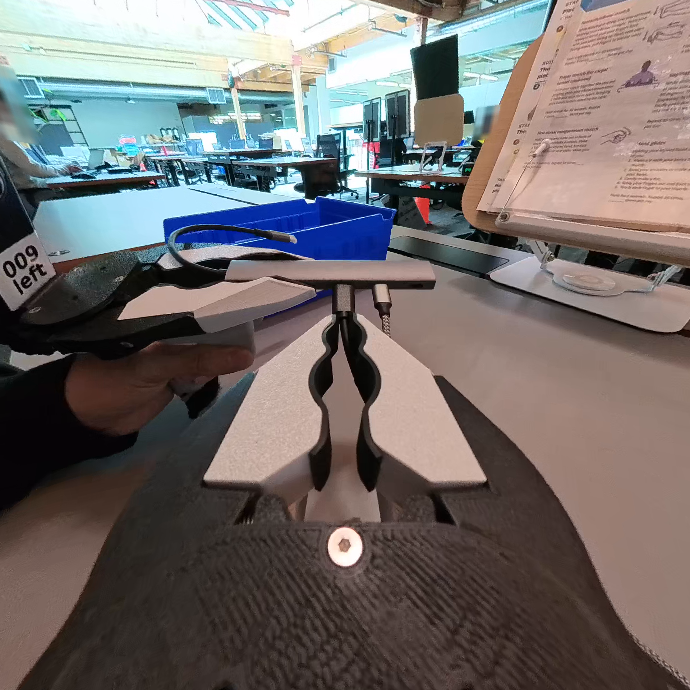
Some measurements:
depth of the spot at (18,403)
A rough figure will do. 18 centimeters
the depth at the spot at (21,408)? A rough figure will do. 18 centimeters
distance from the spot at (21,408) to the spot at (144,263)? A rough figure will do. 11 centimeters
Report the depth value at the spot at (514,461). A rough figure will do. 7 centimeters
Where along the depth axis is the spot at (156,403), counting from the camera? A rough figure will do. 21 centimeters
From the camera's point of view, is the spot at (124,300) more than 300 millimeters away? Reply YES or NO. NO
